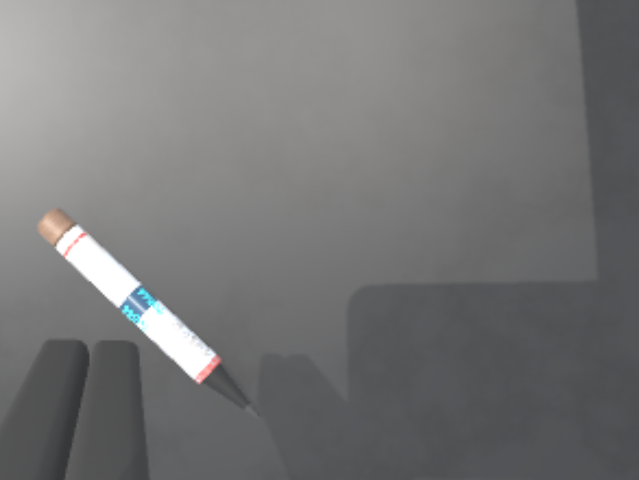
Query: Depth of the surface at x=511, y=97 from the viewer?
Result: ~261 mm
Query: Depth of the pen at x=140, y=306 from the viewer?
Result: ~266 mm
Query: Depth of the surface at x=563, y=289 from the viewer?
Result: ~265 mm
